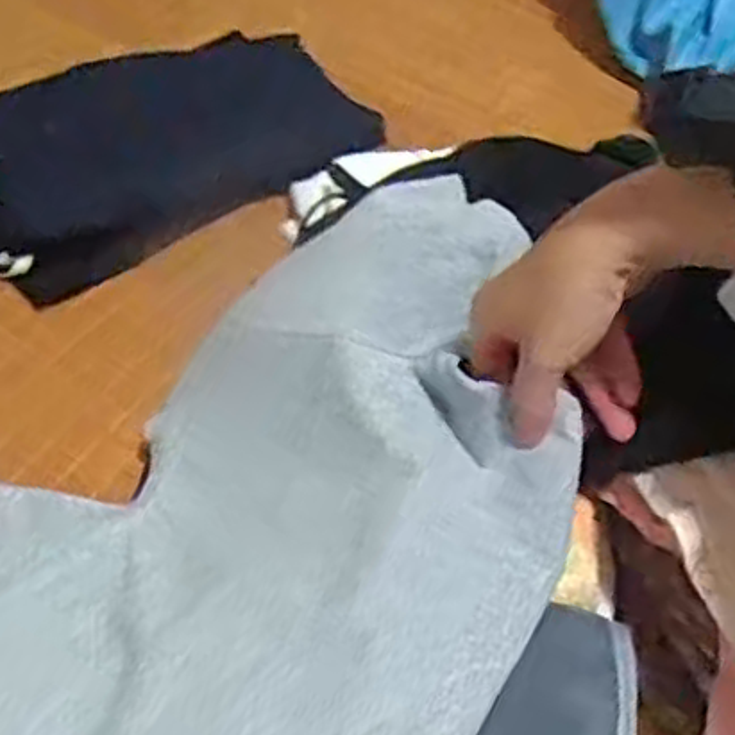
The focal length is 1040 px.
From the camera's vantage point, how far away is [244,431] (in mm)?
576

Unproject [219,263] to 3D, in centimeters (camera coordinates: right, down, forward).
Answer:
(-10.8, -7.5, 76.0)

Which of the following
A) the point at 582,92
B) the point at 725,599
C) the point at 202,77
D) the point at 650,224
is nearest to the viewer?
the point at 650,224

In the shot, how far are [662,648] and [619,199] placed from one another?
0.867ft

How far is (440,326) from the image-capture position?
553 millimetres

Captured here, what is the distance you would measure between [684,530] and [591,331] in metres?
0.110

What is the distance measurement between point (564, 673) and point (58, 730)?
0.220 meters

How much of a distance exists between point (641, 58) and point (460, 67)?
0.511 ft

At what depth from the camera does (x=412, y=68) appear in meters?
0.919

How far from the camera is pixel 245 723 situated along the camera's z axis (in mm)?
425

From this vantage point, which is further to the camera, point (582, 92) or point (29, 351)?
point (582, 92)

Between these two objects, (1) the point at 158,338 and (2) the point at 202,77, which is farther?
(2) the point at 202,77

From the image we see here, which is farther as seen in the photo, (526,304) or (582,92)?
(582,92)

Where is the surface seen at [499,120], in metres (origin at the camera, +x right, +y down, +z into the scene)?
(0.115, -0.214, 0.908)

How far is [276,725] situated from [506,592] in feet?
0.383

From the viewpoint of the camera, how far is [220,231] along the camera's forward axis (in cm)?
77.1

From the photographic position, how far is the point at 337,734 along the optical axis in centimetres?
41.3

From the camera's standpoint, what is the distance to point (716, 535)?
0.493 meters

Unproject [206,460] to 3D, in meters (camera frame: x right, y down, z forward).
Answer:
(-0.090, 0.052, 0.580)

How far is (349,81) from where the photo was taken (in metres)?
0.926

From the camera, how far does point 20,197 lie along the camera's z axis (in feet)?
2.512

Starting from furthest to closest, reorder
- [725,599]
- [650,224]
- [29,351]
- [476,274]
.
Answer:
[29,351] > [476,274] > [725,599] > [650,224]

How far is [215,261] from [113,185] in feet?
0.315
